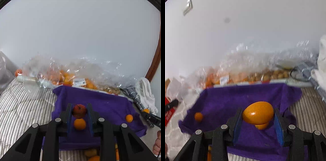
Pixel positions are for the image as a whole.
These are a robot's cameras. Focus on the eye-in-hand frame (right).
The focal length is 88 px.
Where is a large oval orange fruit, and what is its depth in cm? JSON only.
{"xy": [258, 114], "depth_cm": 9.6}
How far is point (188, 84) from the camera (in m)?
0.387
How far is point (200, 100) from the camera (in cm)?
29.8
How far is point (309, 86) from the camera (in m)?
0.259
